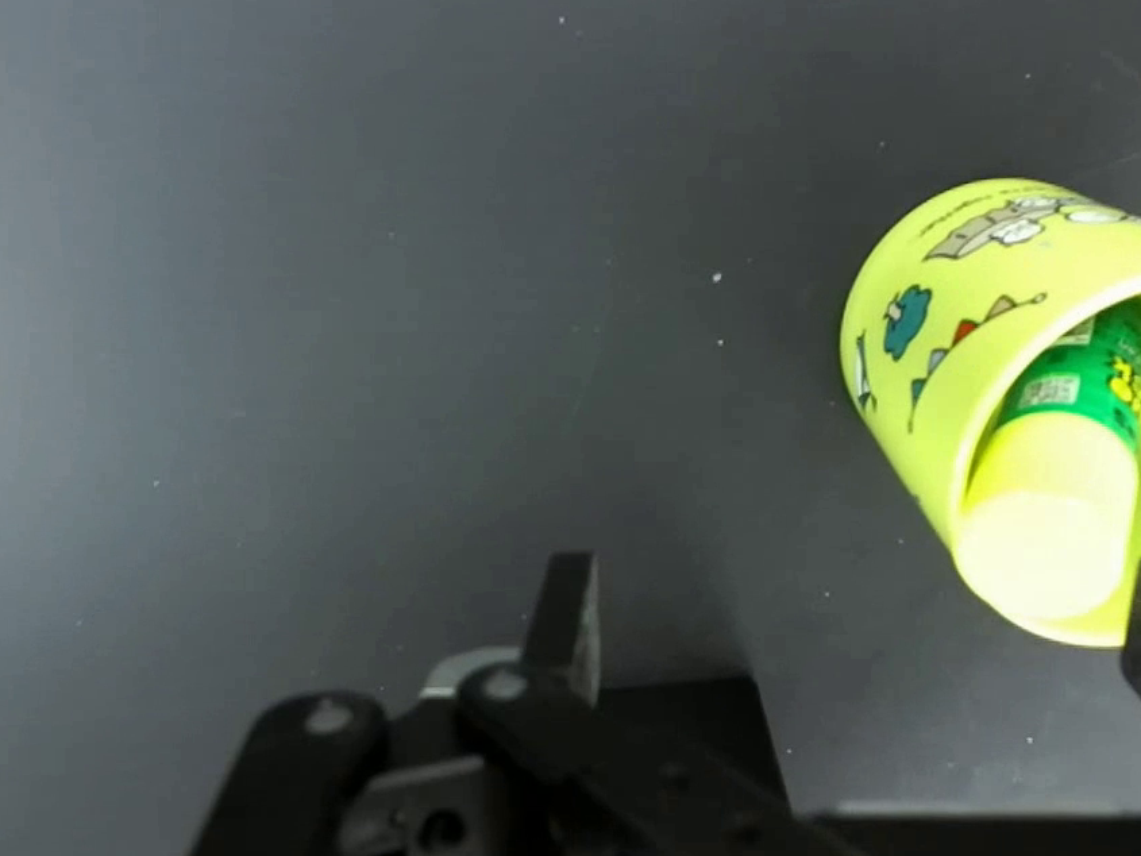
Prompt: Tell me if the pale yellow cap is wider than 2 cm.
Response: Yes.

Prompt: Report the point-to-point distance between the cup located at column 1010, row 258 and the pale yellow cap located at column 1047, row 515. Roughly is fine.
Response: Roughly 6 cm.

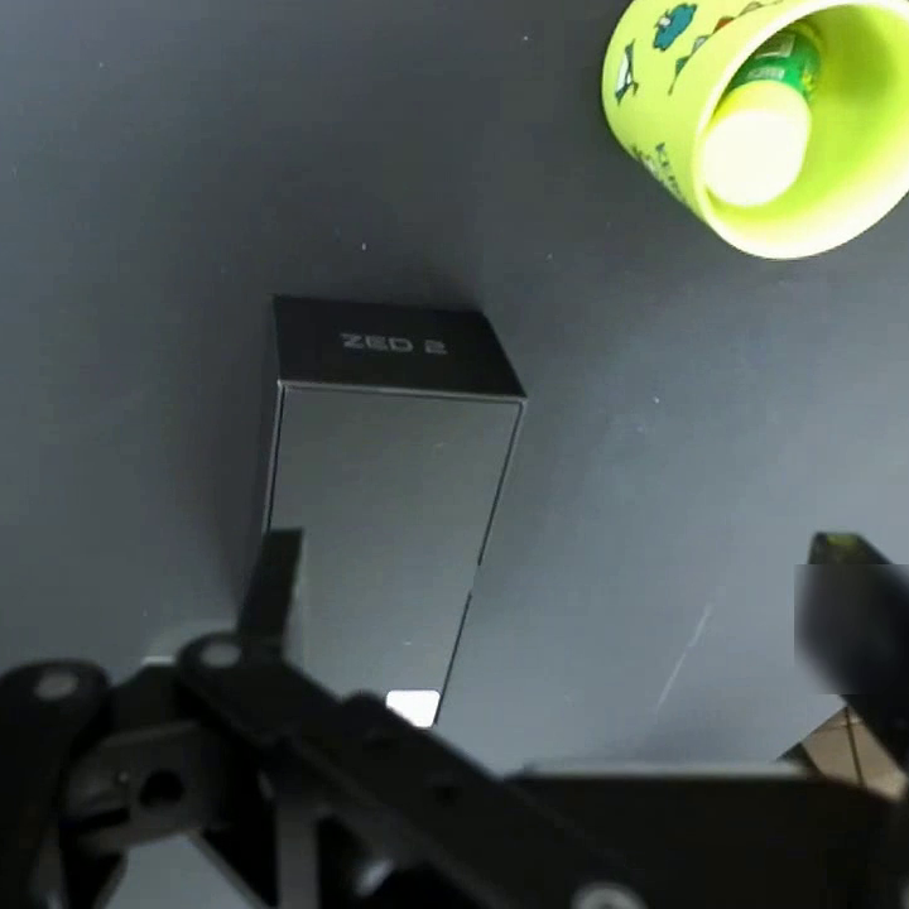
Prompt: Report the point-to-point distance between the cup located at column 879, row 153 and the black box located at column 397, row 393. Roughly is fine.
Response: Roughly 19 cm.

